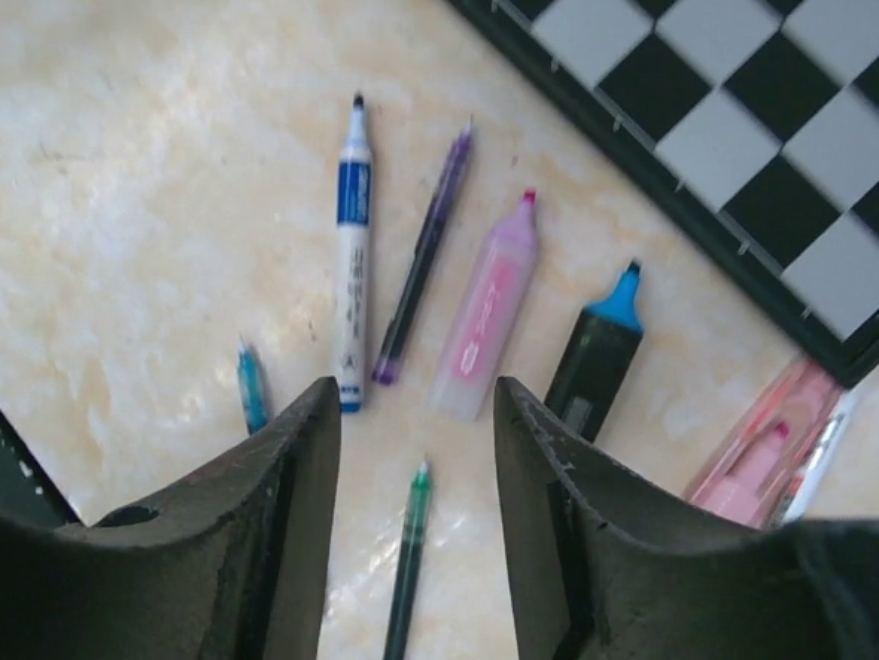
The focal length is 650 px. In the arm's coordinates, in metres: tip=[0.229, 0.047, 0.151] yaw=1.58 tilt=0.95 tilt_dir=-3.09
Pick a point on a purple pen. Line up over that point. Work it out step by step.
Purple pen: at (459, 157)
Going straight down, the gripper lands at: (442, 378)
Gap right in the picture ≈ 0.008 m
Gap up in the picture ≈ 0.095 m
Picture right, in the arm's axes = (cos(yaw), sin(yaw)) = (cos(1.58), sin(1.58)) = (-0.009, 1.000)
Picture up, in the arm's axes = (-sin(yaw), cos(yaw)) = (-1.000, -0.009)
Move = gap right × picture right + gap up × picture up = 0.008 × (-0.009, 1.000) + 0.095 × (-1.000, -0.009) = (-0.095, 0.007) m
Goal = tip + move = (0.229, 0.047) + (-0.095, 0.007) = (0.134, 0.054) m
Distance to move = √((-0.095)² + 0.007²) = 0.095 m
Lined up to begin with (within 0.02 m)? 0.095 ≥ 0.02, so no
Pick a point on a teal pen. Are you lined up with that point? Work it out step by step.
Teal pen: at (248, 365)
Going straight down, the gripper lands at: (442, 378)
Gap right in the picture ≈ -0.087 m
Gap up in the picture ≈ 0.005 m
Picture right, in the arm's axes = (cos(yaw), sin(yaw)) = (cos(1.58), sin(1.58)) = (-0.009, 1.000)
Picture up, in the arm's axes = (-sin(yaw), cos(yaw)) = (-1.000, -0.009)
Move = gap right × picture right + gap up × picture up = -0.087 × (-0.009, 1.000) + 0.005 × (-1.000, -0.009) = (-0.004, -0.087) m
Goal = tip + move = (0.229, 0.047) + (-0.004, -0.087) = (0.225, -0.040) m
Distance to move = √((-0.004)² + (-0.087)²) = 0.087 m
Lined up (within 0.02 m)? 0.087 ≥ 0.02, so no
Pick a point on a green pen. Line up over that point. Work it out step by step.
Green pen: at (419, 489)
Going straight down, the gripper lands at: (442, 378)
Gap right in the picture ≈ -0.010 m
Gap up in the picture ≈ -0.049 m
Picture right, in the arm's axes = (cos(yaw), sin(yaw)) = (cos(1.58), sin(1.58)) = (-0.009, 1.000)
Picture up, in the arm's axes = (-sin(yaw), cos(yaw)) = (-1.000, -0.009)
Move = gap right × picture right + gap up × picture up = -0.010 × (-0.009, 1.000) + (-0.049) × (-1.000, -0.009) = (0.049, -0.010) m
Goal = tip + move = (0.229, 0.047) + (0.049, -0.010) = (0.278, 0.037) m
Distance to move = √(0.049² + (-0.010)²) = 0.050 m
Lined up to begin with (within 0.02 m)? 0.050 ≥ 0.02, so no
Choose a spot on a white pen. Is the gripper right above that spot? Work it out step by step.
White pen: at (353, 160)
Going straight down, the gripper lands at: (442, 378)
Gap right in the picture ≈ -0.038 m
Gap up in the picture ≈ 0.093 m
Picture right, in the arm's axes = (cos(yaw), sin(yaw)) = (cos(1.58), sin(1.58)) = (-0.009, 1.000)
Picture up, in the arm's axes = (-sin(yaw), cos(yaw)) = (-1.000, -0.009)
Move = gap right × picture right + gap up × picture up = -0.038 × (-0.009, 1.000) + 0.093 × (-1.000, -0.009) = (-0.093, -0.039) m
Goal = tip + move = (0.229, 0.047) + (-0.093, -0.039) = (0.136, 0.008) m
Distance to move = √((-0.093)² + (-0.039)²) = 0.101 m
Lined up (within 0.02 m)? 0.101 ≥ 0.02, so no
